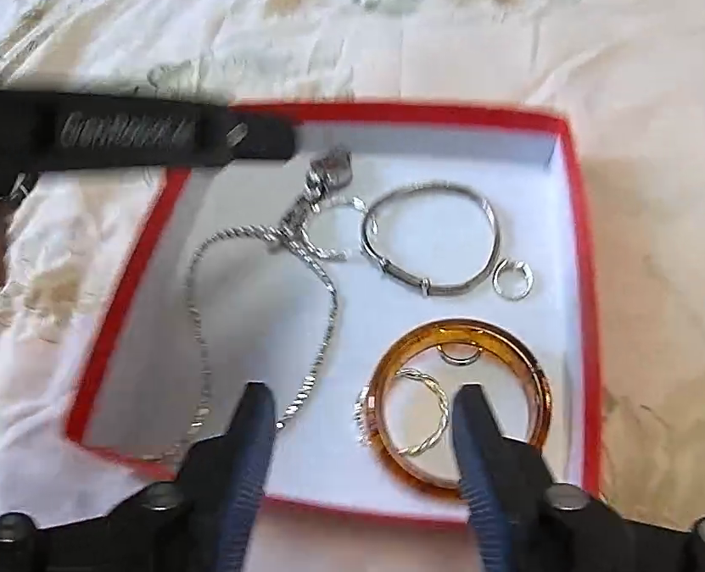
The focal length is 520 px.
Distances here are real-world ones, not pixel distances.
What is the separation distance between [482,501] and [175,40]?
49.9cm

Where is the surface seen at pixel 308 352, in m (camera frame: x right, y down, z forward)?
(-0.020, 0.031, 0.240)

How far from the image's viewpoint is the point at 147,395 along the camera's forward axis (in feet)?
0.76

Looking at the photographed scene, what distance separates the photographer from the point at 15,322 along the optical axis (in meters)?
0.28

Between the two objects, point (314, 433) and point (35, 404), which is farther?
point (35, 404)

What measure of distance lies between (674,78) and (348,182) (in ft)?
0.80

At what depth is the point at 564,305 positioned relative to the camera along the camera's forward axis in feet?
0.76

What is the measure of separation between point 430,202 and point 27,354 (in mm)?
251

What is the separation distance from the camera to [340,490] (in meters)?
0.20

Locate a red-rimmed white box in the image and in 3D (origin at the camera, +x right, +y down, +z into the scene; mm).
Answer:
(578,228), at (99, -25, 214)

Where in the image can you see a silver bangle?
[429,239]

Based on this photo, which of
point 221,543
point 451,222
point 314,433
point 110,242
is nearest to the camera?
point 221,543

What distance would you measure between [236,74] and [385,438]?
30.5 centimetres

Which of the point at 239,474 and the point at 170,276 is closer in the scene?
the point at 239,474

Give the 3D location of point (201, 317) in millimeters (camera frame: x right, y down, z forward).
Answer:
(-76, 16, 258)

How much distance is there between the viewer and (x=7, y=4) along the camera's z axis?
2.546ft

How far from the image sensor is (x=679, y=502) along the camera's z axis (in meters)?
0.17

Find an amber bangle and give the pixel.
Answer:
(527, 370)

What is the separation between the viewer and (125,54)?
0.46 meters

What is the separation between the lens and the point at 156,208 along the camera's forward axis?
0.25 meters
